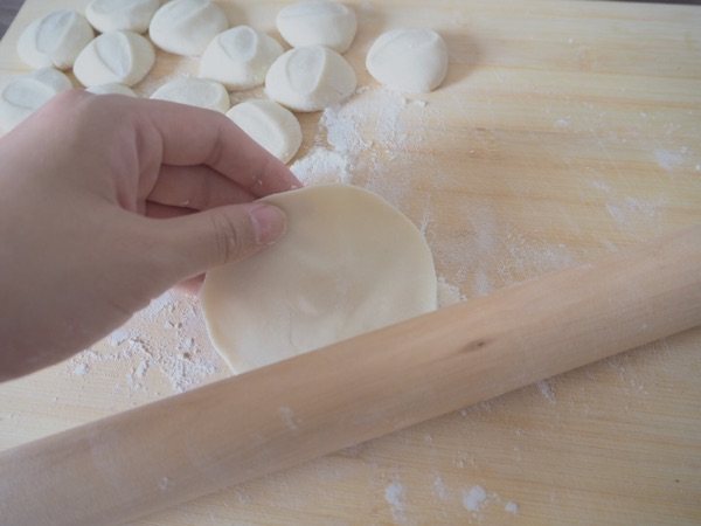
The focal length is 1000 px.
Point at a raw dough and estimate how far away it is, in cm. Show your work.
Location: (320, 278)
Endpoints: (208, 327), (418, 232)
Apparent size = sqrt((418 - 208)**2 + (327 - 232)**2) = 230 px
Actual size ~ 8.8 cm
Depth = focal length * actual size / apparent size = 1000 * 8.8 / 230 = 38.3 cm
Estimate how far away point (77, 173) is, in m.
0.329
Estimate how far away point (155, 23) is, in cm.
47.9
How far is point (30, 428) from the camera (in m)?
0.381
